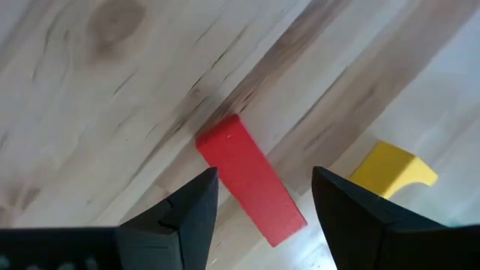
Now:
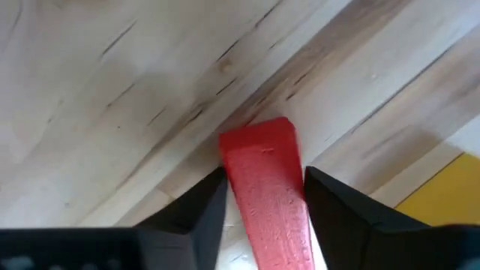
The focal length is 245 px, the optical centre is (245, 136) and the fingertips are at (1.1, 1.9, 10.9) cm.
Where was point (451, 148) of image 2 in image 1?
[370, 137]
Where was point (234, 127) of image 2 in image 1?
[206, 132]
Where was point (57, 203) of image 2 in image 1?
[81, 200]
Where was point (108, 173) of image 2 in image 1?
[119, 175]
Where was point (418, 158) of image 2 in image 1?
[347, 147]
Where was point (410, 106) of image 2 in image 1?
[331, 109]
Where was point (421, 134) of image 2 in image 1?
[344, 129]
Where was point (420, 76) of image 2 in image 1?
[333, 86]
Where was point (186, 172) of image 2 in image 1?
[176, 170]
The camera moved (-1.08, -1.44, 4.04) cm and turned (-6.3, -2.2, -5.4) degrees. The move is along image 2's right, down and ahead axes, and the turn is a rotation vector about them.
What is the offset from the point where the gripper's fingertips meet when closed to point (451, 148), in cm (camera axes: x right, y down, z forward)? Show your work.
Same point in image 1: (370, 137)
Lens distortion: small
Without the rotation = (370, 137) rotated by (6.3, 2.2, 5.4) degrees = (383, 122)
Shift in x = 383 - 451 = -68 px
Pixels from centre = 383 - 245 = 138 px
Depth = (focal length * move right - pixels from centre * move ahead) / shift = (245 * (-1.08) - 138 * 4.04) / (-68) = (-264.6 - 557.52) / (-68) = -822.12 / (-68) = 12.1 cm
Right of the camera = (x - centre x) * depth / focal length = (451 - 245) * 12.1 / 245 = 10.2 cm
Down from the camera = (y - centre y) * depth / focal length = (148 - 136) * 12.1 / 245 = 0.6 cm
Offset = (right, down, depth) - fingertips = (10.2, 0.6, 12.1) - (1.1, 1.9, 10.9) = (9.1, -1.3, 1.2) cm
Is that point where the fingertips would close? no
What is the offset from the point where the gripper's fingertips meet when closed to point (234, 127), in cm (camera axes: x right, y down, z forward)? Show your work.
Same point in image 1: (206, 132)
Lens distortion: small
Without the rotation = (206, 132) rotated by (6.3, 2.2, 5.4) degrees = (217, 102)
Shift in y = 102 - 127 = -25 px
Pixels from centre = 102 - 136 = -34 px
Depth = (focal length * move down - pixels from centre * move ahead) / shift = (245 * (-1.44) - (-34) * 4.04) / (-25) = (-352.8 - (-137.36)) / (-25) = -215.44 / (-25) = 8.6 cm
Right of the camera = (x - centre x) * depth / focal length = (234 - 245) * 8.6 / 245 = -0.4 cm
Down from the camera = (y - centre y) * depth / focal length = (127 - 136) * 8.6 / 245 = -0.3 cm
Offset = (right, down, depth) - fingertips = (-0.4, -0.3, 8.6) - (1.1, 1.9, 10.9) = (-1.5, -2.2, -2.3) cm
Is that point where the fingertips would close? no
